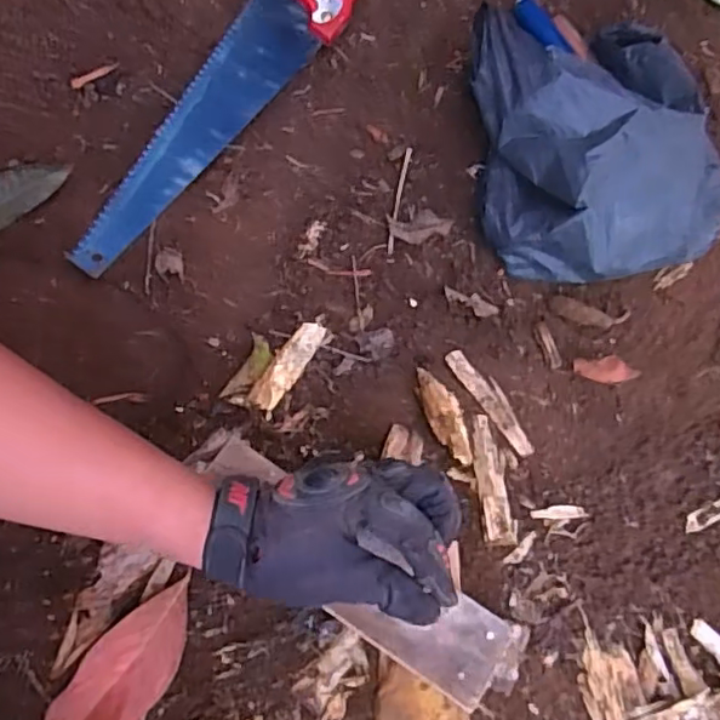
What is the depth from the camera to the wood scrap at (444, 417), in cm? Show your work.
Edges: (427, 370), (462, 466)
True size across the line of sight ≈ 8.3 cm
Apparent size = √((462 − 427)² + (466 − 370)²) = 102 px
Focal length ≈ 720 px
Distance from the camera = focal length × true size ÷ apparent size = 720 × 8.3 ÷ 102 = 58.6 cm
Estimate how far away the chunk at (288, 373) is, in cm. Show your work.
Edges: (317, 322), (258, 408)
True size across the line of sight ≈ 8.5 cm
Apparent size = √((317 − 258)² + (408 − 322)²) = 104 px
Distance from the camera = focal length × true size ÷ apparent size = 720 × 8.5 ÷ 104 = 58.8 cm
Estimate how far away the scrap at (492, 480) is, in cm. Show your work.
Edges: (482, 414), (502, 546)
True size across the line of sight ≈ 10.5 cm
Apparent size = √((502 − 482)² + (546 − 414)²) = 134 px
Distance from the camera = focal length × true size ÷ apparent size = 720 × 10.5 ÷ 134 = 56.4 cm
